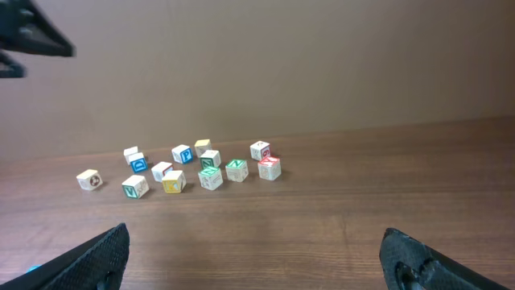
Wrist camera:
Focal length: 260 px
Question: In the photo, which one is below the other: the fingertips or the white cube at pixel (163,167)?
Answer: The fingertips appear below the white cube at pixel (163,167) in the photo.

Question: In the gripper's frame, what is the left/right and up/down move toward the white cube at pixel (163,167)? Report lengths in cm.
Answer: The alignment correction needed for the white cube at pixel (163,167) in the gripper's frame is 17.9cm to the left and 17.9cm down.

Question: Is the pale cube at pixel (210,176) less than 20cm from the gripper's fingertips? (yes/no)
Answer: No.

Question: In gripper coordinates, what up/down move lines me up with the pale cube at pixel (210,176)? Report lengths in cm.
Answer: For the arm to point straight at the pale cube at pixel (210,176), its up/down shift in the gripper's frame is 16.9cm down.

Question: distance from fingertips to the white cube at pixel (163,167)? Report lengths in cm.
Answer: The white cube at pixel (163,167) lies roughly 44.5cm from the fingertips.

